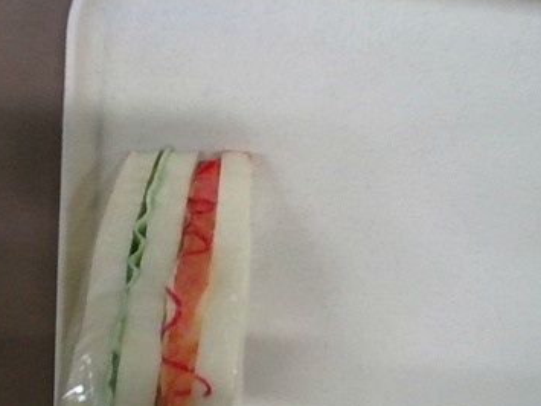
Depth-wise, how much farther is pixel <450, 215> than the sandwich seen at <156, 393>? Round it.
6 cm.
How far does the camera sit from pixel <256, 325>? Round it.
The depth is 23 cm.
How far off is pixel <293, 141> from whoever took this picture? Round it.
Depth: 22 cm.
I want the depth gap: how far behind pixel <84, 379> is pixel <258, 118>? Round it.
Something like 5 cm.
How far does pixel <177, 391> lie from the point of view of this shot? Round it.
I'd say 17 cm.
